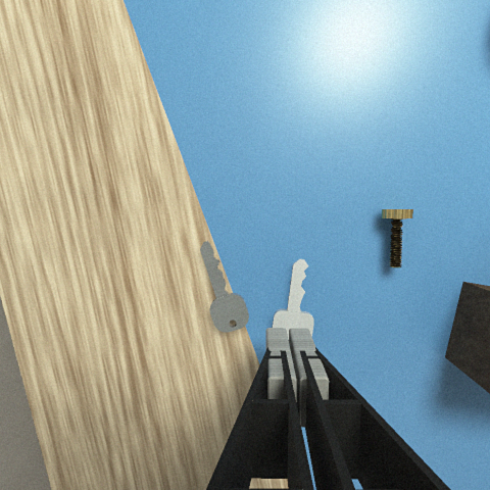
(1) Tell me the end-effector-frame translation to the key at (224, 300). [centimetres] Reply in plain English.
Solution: Head 3.1 cm to the left, 1.2 cm up and 3.0 cm forward.
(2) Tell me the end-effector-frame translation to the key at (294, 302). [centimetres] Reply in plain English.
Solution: Head 0.6 cm to the right, 1.1 cm up and 3.1 cm forward.
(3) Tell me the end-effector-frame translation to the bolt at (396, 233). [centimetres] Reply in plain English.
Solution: Head 5.5 cm to the right, 4.8 cm up and 2.4 cm forward.
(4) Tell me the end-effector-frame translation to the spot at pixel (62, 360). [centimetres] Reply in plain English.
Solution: Head 12.0 cm to the left, 2.3 cm down and 3.4 cm forward.
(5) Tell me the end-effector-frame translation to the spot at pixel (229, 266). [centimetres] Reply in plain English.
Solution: Head 2.8 cm to the left, 2.9 cm up and 3.4 cm forward.
